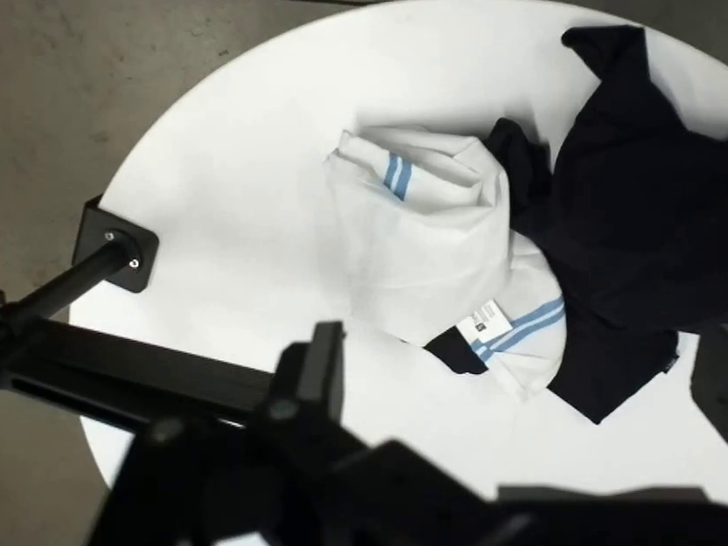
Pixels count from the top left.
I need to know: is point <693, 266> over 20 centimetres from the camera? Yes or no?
Yes.

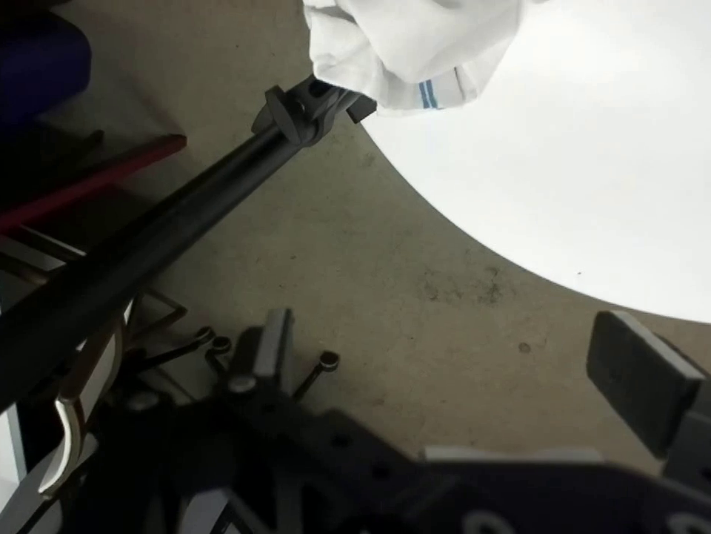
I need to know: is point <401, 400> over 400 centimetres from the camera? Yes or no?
No.

